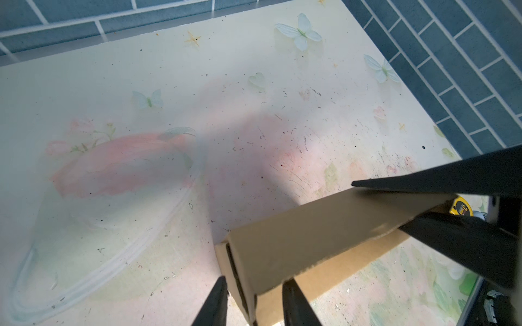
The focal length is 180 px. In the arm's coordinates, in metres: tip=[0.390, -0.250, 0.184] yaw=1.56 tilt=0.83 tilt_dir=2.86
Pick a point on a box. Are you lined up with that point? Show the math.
Box: pixel (303, 256)
Where the gripper would land, going straight down: (252, 284)
Gap right in the image ≈ 0.023 m
Gap up in the image ≈ 0.012 m
Image right, in the arm's axes = (cos(yaw), sin(yaw)) = (cos(1.56), sin(1.56)) = (0.011, 1.000)
Image up, in the arm's axes = (-sin(yaw), cos(yaw)) = (-1.000, 0.011)
Move = gap right * image right + gap up * image up = 0.023 * (0.011, 1.000) + 0.012 * (-1.000, 0.011) = (-0.012, 0.023) m
Goal = tip + move = (0.390, -0.250) + (-0.012, 0.023) = (0.378, -0.227) m
Distance to move = sqrt((-0.012)^2 + 0.023^2) = 0.026 m
Lined up (within 0.02 m)? 0.026 >= 0.02, so no
